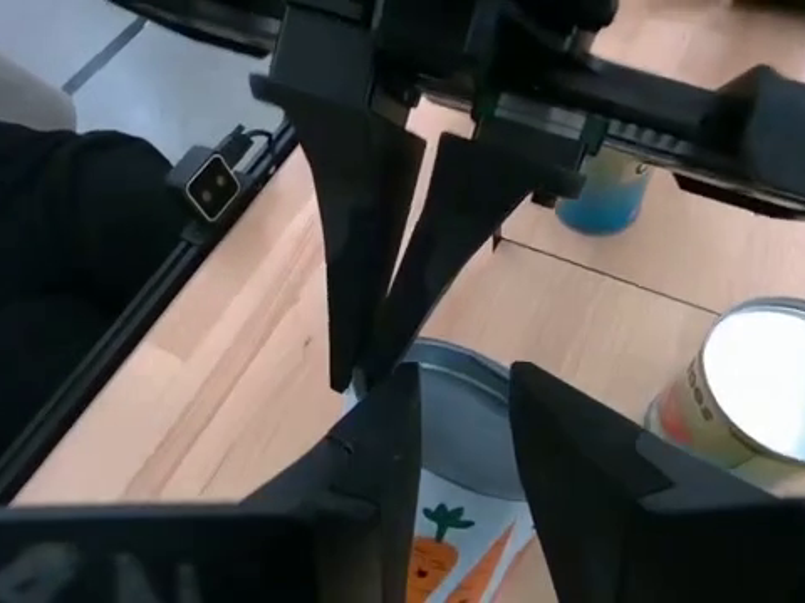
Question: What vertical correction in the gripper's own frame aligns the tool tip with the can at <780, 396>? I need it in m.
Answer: 0.050 meters down

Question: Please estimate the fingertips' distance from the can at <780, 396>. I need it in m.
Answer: 0.160 meters

